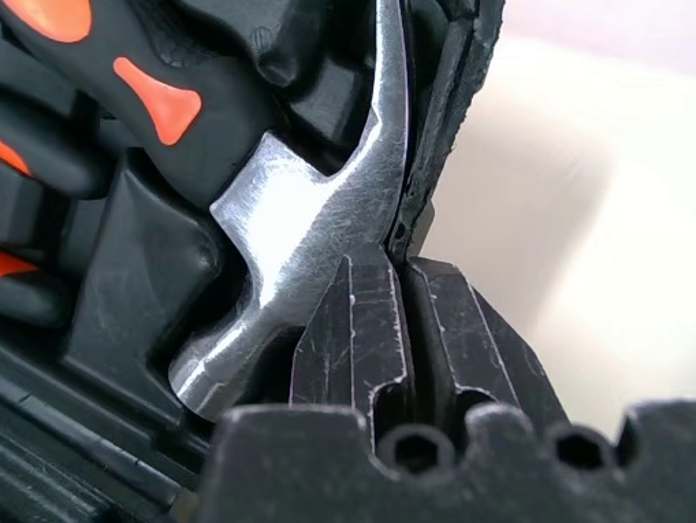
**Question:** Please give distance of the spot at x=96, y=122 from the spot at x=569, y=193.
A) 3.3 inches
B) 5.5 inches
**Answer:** B)

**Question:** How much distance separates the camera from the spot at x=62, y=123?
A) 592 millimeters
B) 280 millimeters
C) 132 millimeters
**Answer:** C)

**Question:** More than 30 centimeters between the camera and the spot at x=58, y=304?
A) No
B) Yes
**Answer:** A)

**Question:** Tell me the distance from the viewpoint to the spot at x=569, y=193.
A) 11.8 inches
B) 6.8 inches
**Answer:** B)

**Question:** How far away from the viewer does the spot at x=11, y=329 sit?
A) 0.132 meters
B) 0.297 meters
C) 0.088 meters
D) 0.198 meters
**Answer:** A)

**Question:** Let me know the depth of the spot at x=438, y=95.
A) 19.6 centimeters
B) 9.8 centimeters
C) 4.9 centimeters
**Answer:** B)

